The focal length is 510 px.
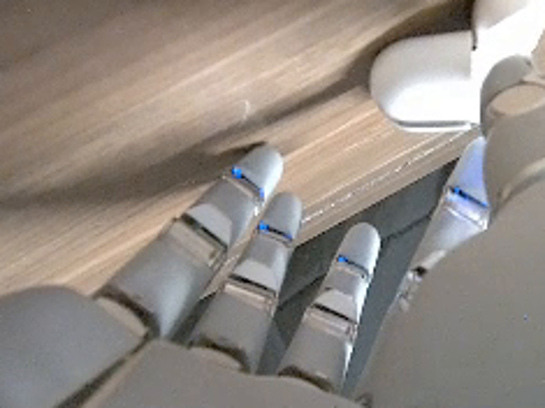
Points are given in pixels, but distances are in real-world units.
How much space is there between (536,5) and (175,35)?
0.09 meters

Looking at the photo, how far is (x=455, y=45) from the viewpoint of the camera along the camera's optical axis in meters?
0.13

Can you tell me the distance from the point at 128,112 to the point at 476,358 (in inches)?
3.58

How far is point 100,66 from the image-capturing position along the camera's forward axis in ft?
0.33

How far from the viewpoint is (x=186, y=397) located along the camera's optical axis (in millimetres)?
68

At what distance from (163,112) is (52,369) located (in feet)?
0.23

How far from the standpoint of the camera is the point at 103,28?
0.297 ft

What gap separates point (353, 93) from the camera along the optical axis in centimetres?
18.7

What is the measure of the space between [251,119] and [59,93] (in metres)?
0.07

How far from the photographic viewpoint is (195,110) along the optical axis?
13.5 cm

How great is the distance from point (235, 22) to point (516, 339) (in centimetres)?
7.8

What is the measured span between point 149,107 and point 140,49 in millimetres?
23

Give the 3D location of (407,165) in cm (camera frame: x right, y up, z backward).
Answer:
(12.8, 3.2, -47.7)

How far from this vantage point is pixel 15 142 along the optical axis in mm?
109

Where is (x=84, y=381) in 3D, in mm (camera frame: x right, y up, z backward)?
(-25, -22, -70)

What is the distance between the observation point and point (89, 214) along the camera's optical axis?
16.8 cm

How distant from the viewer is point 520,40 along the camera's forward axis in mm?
128

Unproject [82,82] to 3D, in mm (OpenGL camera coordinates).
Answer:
(-34, 20, -102)
